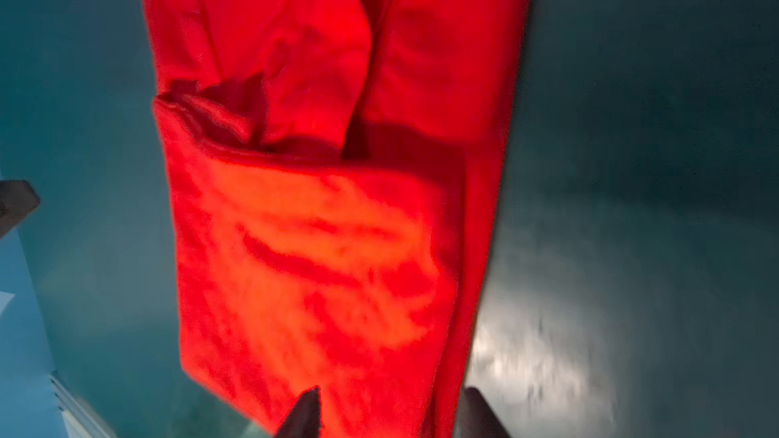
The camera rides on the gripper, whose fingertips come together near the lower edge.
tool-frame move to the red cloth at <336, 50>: 1.7 centimetres left; 8.4 centimetres up; 9.4 centimetres forward
